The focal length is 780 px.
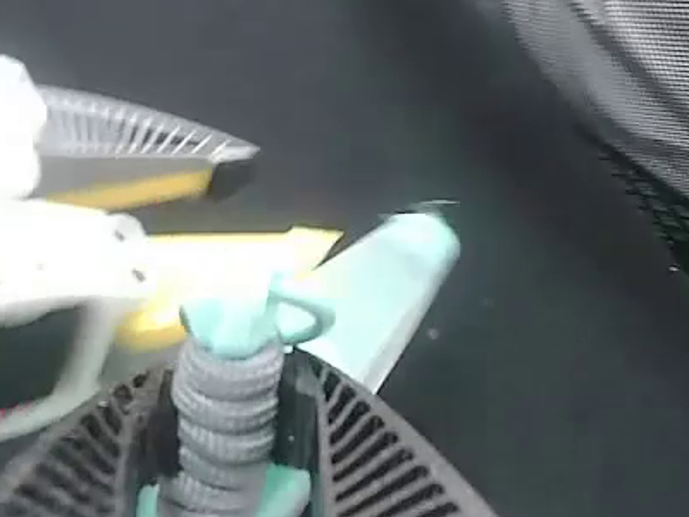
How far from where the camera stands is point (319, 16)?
1.564 ft

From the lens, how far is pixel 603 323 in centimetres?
44.2

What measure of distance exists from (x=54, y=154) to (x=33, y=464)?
0.335 ft

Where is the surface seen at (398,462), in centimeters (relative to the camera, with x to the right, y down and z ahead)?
(0.7, 2.7, 10.3)

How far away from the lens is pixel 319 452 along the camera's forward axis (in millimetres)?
103

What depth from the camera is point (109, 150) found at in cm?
18.9

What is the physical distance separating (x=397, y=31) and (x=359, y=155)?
0.348 ft

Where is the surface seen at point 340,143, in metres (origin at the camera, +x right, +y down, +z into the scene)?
(-0.002, -0.064, 0.435)

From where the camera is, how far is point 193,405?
4.51 inches

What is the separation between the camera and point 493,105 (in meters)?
0.494

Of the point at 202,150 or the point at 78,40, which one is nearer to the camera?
the point at 202,150

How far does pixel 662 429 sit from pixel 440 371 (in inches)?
4.98

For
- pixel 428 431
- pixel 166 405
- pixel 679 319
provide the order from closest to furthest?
pixel 166 405 → pixel 428 431 → pixel 679 319

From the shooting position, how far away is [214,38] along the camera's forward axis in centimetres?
43.9

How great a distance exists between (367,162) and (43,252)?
30.2 centimetres

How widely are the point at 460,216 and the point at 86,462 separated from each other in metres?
0.362

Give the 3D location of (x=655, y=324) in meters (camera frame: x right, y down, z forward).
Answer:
(0.173, 0.037, 0.455)

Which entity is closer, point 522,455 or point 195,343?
point 195,343

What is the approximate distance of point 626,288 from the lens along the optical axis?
460 millimetres

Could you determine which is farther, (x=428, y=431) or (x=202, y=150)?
(x=428, y=431)

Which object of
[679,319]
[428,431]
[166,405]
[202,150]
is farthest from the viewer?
[679,319]

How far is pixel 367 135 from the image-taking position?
44.5 centimetres

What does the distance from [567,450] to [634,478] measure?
38 millimetres
